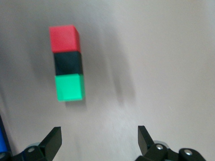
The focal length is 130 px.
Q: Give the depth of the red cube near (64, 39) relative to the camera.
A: From the viewpoint of this photo, the red cube near (64, 39) is 0.182 m away.
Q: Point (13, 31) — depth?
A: Seen from the camera, point (13, 31) lies at a depth of 0.215 m.
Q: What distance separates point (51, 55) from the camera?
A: From where the picture was taken, point (51, 55) is about 0.219 m away.
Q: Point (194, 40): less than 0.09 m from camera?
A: No
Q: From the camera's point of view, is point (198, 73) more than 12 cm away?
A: Yes
